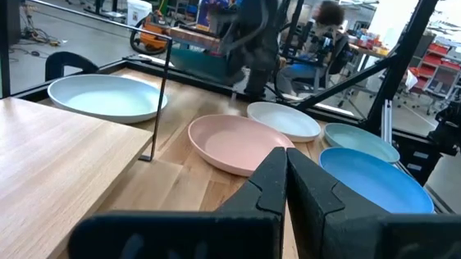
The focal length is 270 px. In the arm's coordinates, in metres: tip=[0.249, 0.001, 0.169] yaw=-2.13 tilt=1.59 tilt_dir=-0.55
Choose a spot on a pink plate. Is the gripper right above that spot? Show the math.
Pink plate: pixel (234, 141)
Where the gripper would land: below the picture
Error right in the picture ≈ -0.026 m
Error up in the picture ≈ 0.384 m
Picture right, in the arm's axes = (cos(yaw), sin(yaw)) = (cos(-2.13), sin(-2.13)) = (-0.531, -0.848)
Picture up, in the arm's axes = (-sin(yaw), cos(yaw)) = (0.848, -0.531)
Move = error right × picture right + error up × picture up = -0.026 × (-0.531, -0.848) + 0.384 × (0.848, -0.531) = (0.339, -0.182) m
Goal = tip + move = (0.249, 0.001) + (0.339, -0.182) = (0.588, -0.181) m
Length of the move = √(0.339² + (-0.182)²) = 0.385 m
Lined up (within 0.02 m)? 0.385 ≥ 0.02, so no
